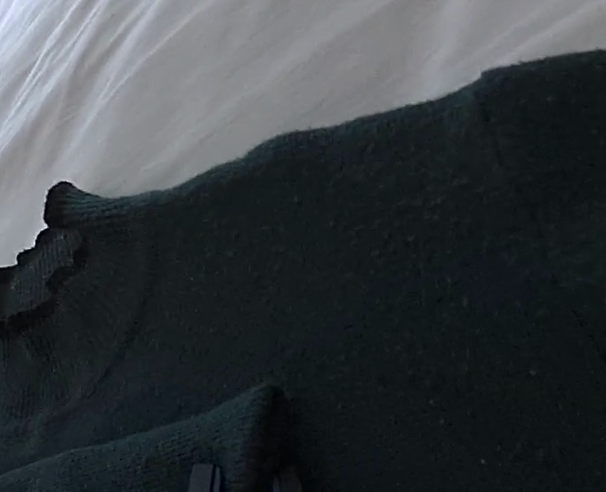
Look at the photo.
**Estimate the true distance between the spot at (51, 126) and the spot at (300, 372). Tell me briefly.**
Around 11.2 inches.

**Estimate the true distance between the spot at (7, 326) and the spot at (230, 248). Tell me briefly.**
Around 5.3 inches.

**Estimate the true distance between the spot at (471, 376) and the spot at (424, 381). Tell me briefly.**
Around 0.4 inches.

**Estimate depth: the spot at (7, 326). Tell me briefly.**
Estimated at 8.7 inches.

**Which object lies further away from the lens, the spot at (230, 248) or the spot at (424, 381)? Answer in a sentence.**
The spot at (230, 248) sits farther back.

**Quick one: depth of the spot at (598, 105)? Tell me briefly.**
Depth: 4.4 inches.

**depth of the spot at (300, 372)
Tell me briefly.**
Looks like 5.0 inches.

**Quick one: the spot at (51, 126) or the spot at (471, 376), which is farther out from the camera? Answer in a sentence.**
That would be the spot at (51, 126).

